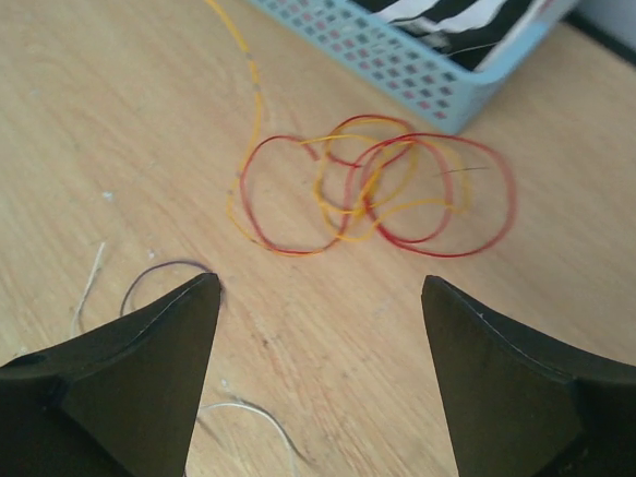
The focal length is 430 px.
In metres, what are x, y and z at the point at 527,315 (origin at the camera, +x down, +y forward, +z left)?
(0.053, 0.288, -0.144)

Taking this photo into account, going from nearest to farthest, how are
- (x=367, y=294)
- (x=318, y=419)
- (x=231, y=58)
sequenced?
(x=318, y=419) → (x=367, y=294) → (x=231, y=58)

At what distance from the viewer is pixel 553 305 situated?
11.35 inches

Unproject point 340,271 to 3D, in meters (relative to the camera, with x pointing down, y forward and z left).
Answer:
(0.024, 0.314, -0.017)

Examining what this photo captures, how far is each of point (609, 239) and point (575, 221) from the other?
0.026m

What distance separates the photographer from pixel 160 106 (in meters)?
0.381

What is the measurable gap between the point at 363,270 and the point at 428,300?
0.169 metres

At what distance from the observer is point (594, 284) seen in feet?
0.948

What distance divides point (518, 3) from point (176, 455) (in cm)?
34.2

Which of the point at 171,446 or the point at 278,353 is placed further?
the point at 278,353

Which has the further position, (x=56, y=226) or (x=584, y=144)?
(x=56, y=226)

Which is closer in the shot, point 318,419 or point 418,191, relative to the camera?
point 318,419

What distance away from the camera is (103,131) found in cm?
38.0

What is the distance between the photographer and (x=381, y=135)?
1.132 feet

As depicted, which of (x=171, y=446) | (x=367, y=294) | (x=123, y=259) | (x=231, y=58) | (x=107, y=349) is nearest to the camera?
(x=107, y=349)

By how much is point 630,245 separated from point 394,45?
218mm

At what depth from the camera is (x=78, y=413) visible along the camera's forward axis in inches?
2.61

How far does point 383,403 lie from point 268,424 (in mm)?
78

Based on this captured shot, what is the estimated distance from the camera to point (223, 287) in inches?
12.63

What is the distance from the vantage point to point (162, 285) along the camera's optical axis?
32.7cm

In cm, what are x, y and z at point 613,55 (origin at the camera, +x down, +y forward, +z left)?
(-15.3, 34.4, -24.7)

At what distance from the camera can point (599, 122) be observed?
1.069 ft

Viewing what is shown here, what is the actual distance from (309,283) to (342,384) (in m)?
0.074
